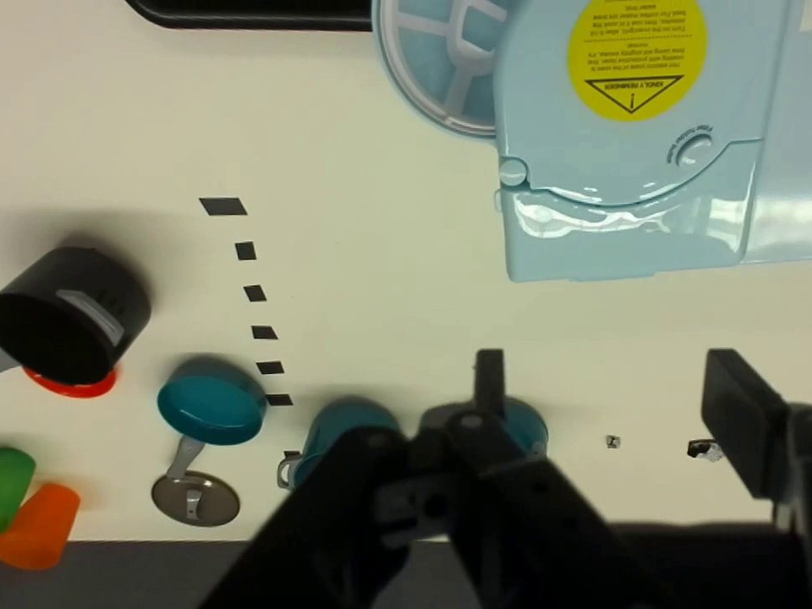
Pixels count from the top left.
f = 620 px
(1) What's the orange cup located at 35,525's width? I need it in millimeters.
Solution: about 76 mm
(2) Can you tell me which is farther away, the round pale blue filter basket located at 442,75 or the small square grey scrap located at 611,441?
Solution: the small square grey scrap
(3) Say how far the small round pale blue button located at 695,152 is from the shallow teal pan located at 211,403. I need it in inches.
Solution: about 23.9 in
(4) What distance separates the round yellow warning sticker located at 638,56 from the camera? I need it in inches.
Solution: about 11.7 in
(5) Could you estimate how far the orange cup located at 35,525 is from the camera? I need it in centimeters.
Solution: about 79.2 cm
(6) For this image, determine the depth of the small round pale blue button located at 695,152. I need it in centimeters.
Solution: about 32.4 cm
